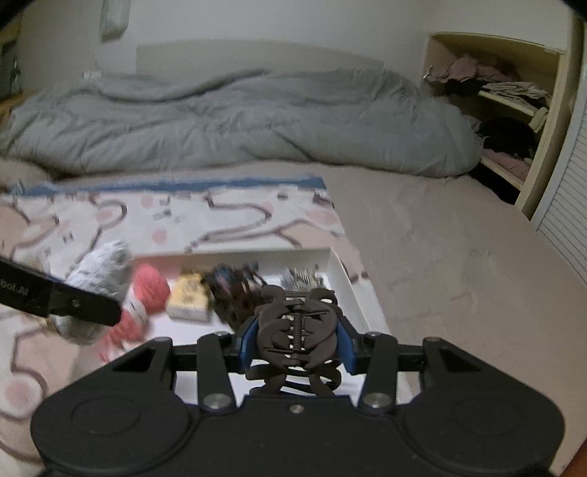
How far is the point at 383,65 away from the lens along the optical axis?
105.5 cm

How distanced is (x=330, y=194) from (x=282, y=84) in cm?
57.4

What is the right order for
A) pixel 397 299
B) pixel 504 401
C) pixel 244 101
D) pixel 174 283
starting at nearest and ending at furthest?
pixel 504 401
pixel 174 283
pixel 397 299
pixel 244 101

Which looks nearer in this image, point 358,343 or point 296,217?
point 358,343

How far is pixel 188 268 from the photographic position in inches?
13.98

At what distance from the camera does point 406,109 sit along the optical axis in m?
0.870

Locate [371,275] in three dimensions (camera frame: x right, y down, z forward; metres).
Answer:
(0.119, 0.034, 0.444)

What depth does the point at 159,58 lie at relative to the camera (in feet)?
2.834

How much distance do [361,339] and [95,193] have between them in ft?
2.221

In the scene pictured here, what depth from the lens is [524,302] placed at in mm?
407

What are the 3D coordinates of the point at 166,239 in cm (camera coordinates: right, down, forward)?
(-23.2, -2.8, 43.6)

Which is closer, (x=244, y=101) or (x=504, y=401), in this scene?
(x=504, y=401)

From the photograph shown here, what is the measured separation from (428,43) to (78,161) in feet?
5.197

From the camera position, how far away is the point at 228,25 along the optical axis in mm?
840

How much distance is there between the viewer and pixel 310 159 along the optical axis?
0.780 m

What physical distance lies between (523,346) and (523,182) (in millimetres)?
681

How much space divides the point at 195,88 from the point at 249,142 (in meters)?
0.439

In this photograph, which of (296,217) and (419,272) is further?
(296,217)

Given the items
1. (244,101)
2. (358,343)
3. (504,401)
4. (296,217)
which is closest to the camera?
(504,401)

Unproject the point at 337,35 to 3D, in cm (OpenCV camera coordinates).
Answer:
(17.0, -100.2, 94.3)

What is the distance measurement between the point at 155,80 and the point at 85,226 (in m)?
0.863

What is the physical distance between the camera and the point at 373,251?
493 millimetres

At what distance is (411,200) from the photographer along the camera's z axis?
26.47 inches
